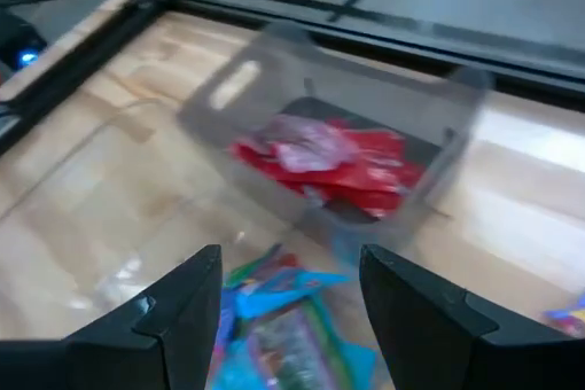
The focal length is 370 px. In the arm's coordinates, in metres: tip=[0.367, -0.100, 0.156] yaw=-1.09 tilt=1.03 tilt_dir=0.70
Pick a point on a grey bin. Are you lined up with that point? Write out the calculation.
Grey bin: at (306, 83)
Where the gripper would land, going straight down: (363, 362)
Error right in the picture ≈ -0.016 m
Error up in the picture ≈ 0.261 m
Picture right, in the arm's axes = (cos(yaw), sin(yaw)) = (cos(-1.09), sin(-1.09)) = (0.462, -0.887)
Picture up, in the arm's axes = (-sin(yaw), cos(yaw)) = (0.887, 0.462)
Move = error right * picture right + error up * picture up = -0.016 * (0.462, -0.887) + 0.261 * (0.887, 0.462) = (0.224, 0.135) m
New position = tip + move = (0.367, -0.100) + (0.224, 0.135) = (0.591, 0.035) m
Length of the move = sqrt(0.224^2 + 0.135^2) = 0.262 m
Lined up (within 0.02 m)? 0.262 >= 0.02, so no
